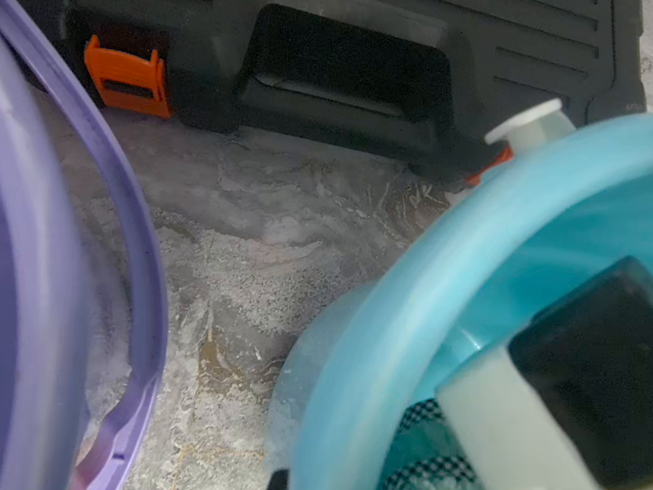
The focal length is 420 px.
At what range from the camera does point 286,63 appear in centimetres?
23.9

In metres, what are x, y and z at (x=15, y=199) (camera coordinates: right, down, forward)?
(-0.052, -0.007, 0.069)

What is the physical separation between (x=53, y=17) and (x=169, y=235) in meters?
0.110

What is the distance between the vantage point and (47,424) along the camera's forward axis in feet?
0.216

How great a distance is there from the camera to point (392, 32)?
0.221 m

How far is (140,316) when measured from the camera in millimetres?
153

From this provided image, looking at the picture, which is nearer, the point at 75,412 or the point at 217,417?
the point at 75,412

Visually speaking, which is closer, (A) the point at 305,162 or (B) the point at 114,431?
(B) the point at 114,431

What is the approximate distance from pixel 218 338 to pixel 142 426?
0.087m

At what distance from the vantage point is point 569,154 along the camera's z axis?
0.254 ft

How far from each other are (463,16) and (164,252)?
0.206 metres

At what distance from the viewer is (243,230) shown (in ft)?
0.842

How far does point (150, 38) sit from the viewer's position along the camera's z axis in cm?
19.4

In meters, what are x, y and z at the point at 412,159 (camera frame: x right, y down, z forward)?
(0.050, -0.047, 0.250)

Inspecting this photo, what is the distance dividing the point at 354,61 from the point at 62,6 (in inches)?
5.55

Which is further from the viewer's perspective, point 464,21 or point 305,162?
point 305,162

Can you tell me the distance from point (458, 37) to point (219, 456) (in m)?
0.252

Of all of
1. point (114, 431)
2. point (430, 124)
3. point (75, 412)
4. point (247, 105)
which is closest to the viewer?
point (75, 412)

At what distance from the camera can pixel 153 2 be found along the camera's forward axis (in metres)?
0.190

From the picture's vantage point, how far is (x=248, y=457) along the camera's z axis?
0.236 meters

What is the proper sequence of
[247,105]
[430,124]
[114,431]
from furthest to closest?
[430,124] > [247,105] > [114,431]

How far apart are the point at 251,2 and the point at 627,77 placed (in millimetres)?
214

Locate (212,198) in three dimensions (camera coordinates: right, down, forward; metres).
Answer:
(-0.070, -0.026, 0.255)
